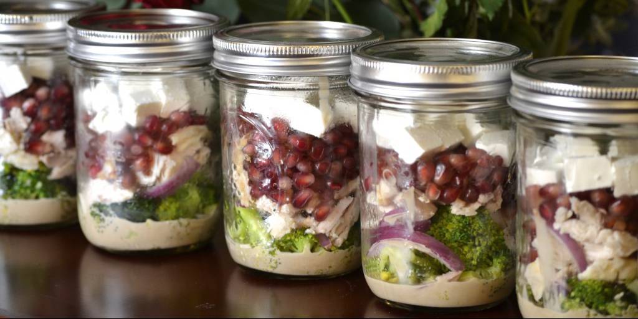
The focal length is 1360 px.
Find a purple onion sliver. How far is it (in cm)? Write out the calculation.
Location: (174, 180)
Edge pixels: (151, 197), (197, 162)
Size in pixels = √((197 − 151)² + (197 − 162)²) = 58 px
True size ≈ 3.3 cm
Distance from the camera = focal length × true size ÷ size in pixels = 1360 × 3.3 ÷ 58 = 77.4 cm
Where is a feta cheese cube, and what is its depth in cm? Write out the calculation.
Location: (587, 174)
Edge pixels: (564, 176), (611, 170)
Size in pixels = √((611 − 564)² + (176 − 170)²) = 47 px
True size ≈ 2.2 cm
Distance from the camera = focal length × true size ÷ size in pixels = 1360 × 2.2 ÷ 47 = 63.7 cm
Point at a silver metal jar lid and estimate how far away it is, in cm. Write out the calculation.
Location: (435, 68)
Edge pixels: (351, 71), (531, 57)
Size in pixels = √((531 − 351)² + (71 − 57)²) = 181 px
True size ≈ 8.9 cm
Distance from the camera = focal length × true size ÷ size in pixels = 1360 × 8.9 ÷ 181 = 66.9 cm
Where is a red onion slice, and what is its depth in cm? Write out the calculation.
Location: (417, 245)
Edge pixels: (377, 235), (464, 265)
Size in pixels = √((464 − 377)² + (265 − 235)²) = 92 px
True size ≈ 4.6 cm
Distance from the camera = focal length × true size ÷ size in pixels = 1360 × 4.6 ÷ 92 = 68.0 cm
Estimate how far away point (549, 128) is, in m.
0.638
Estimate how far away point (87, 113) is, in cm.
78.2
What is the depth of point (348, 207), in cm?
73.2
